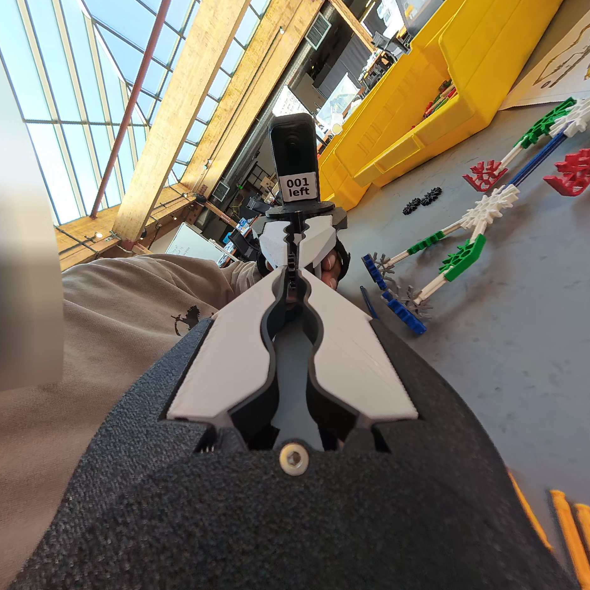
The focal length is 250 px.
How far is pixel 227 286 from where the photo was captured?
0.458 metres

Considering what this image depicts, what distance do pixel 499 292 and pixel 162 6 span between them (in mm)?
6242

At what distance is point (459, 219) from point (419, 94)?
0.402m

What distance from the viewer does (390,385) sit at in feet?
0.235

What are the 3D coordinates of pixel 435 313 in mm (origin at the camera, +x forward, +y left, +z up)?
(184, -101, -13)

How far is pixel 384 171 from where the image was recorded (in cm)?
38.8

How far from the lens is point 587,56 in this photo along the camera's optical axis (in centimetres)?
21.4

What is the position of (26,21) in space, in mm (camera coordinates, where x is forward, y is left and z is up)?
(3639, 3858, 3928)

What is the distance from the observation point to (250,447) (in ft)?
0.829

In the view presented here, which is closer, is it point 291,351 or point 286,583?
point 286,583

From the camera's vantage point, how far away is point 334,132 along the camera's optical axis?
2.267 meters

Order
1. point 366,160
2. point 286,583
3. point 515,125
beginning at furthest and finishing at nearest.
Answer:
point 366,160
point 515,125
point 286,583

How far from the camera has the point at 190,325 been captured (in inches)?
13.80

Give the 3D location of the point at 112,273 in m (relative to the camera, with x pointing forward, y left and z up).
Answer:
(0.350, 0.254, 0.030)

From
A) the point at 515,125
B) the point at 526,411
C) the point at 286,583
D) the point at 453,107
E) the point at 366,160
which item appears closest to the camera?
the point at 286,583

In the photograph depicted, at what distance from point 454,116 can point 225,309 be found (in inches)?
12.86

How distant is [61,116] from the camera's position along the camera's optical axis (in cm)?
462.9

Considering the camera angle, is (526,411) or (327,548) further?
(526,411)

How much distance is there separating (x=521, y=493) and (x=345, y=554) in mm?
102

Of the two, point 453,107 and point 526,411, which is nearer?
point 526,411

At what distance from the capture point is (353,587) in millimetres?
37

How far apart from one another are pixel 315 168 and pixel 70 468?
33.3cm

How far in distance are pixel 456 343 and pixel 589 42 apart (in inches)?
11.79
